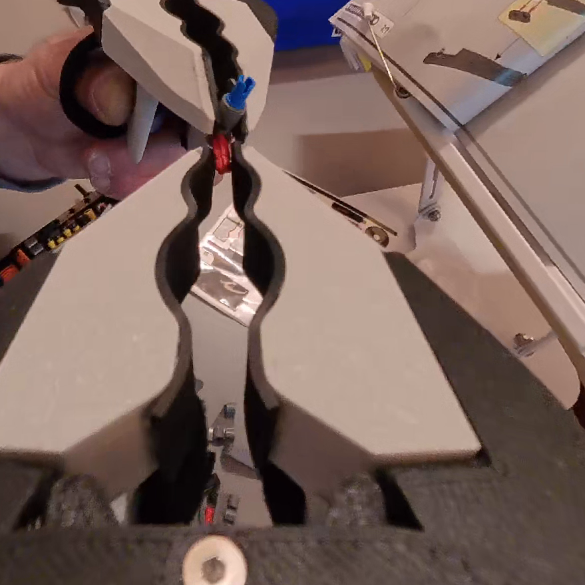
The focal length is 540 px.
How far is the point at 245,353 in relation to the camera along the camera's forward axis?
0.447m

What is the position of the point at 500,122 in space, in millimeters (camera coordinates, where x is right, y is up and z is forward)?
(122, 104, 327)

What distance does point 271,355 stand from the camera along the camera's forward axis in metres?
0.079

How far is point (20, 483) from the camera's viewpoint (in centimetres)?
6.1

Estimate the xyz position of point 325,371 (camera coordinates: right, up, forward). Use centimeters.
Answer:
(0.4, -1.0, 7.8)

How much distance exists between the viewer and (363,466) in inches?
2.73

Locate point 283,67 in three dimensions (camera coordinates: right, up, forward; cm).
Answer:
(-1.1, 26.1, 58.7)

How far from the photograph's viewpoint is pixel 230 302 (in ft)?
1.503

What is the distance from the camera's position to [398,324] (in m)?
0.085

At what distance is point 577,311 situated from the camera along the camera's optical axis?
0.303 m

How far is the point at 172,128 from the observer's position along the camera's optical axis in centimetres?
23.7

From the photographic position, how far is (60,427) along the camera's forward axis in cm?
6.6
